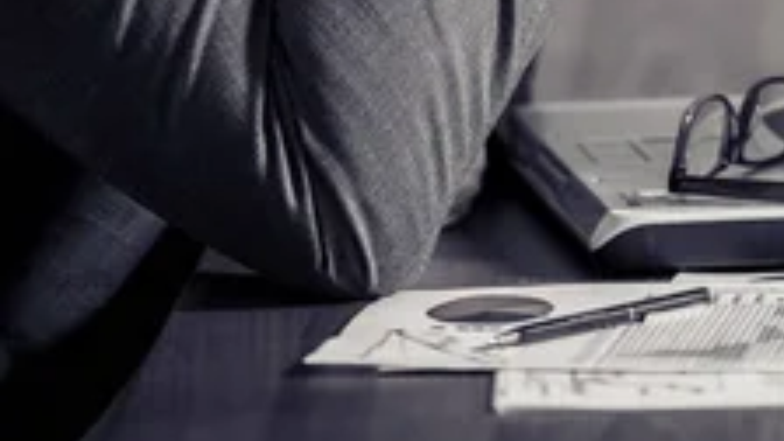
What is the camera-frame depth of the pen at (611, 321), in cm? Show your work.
Opposite edges: (487, 341), (712, 295)
Real span parallel to the image plane ≈ 8.6 cm
Span in the image = √((712 − 487)² + (341 − 295)²) = 230 px
Focal length ≈ 7230 px
Distance from the camera = focal length × real span ÷ span in the image = 7230 × 8.6 ÷ 230 = 270.3 cm
